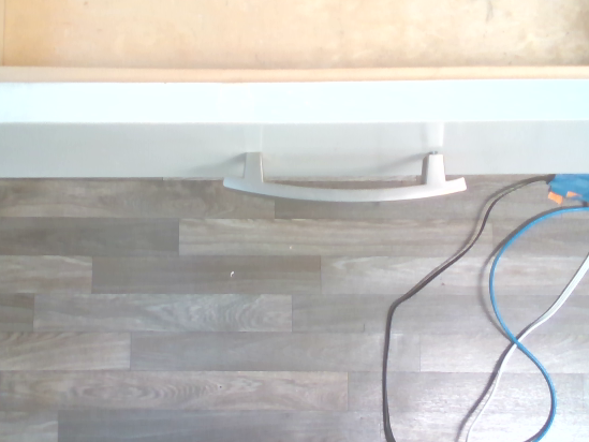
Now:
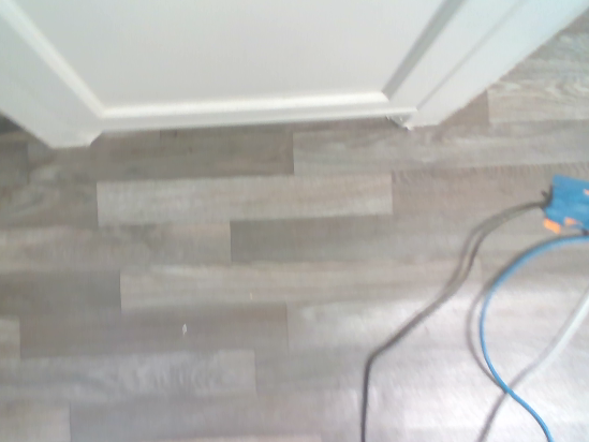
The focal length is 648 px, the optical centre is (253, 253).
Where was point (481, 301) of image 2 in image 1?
[491, 261]
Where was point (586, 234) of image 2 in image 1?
[585, 205]
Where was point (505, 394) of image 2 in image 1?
[512, 344]
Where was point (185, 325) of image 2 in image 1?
[232, 271]
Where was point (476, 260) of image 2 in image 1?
[488, 224]
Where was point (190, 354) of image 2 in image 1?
[236, 296]
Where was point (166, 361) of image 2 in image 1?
[215, 301]
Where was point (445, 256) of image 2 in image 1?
[461, 220]
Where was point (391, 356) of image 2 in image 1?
[411, 306]
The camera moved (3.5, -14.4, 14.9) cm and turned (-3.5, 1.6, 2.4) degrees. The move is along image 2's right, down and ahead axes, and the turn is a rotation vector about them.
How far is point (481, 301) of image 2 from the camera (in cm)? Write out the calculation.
Same point in image 1: (491, 261)
Lens distortion: small
Corrected for the turn = (491, 261) rotated by (3.5, -1.6, -2.4) degrees = (470, 212)
Disparity in y = 212 - 301 = -89 px
Pixels from centre = 212 - 253 = -41 px
Depth = (focal length · move down - pixels from centre · move ahead) / disparity = (648 · (-14.4) - (-41) · 14.9) / (-89) = (-9331.2 - (-610.9)) / (-89) = -8720.3 / (-89) = 98.0 cm
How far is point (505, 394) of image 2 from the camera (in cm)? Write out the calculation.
Same point in image 1: (512, 344)
Lens distortion: small
Corrected for the turn = (512, 344) rotated by (3.5, -1.6, -2.4) degrees = (492, 293)
Disparity in y = 293 - 394 = -101 px
Pixels from centre = 293 - 253 = 40 px
Depth = (focal length · move down - pixels from centre · move ahead) / disparity = (648 · (-14.4) - 40 · 14.9) / (-101) = (-9331.2 - 596) / (-101) = -9927.2 / (-101) = 98.3 cm
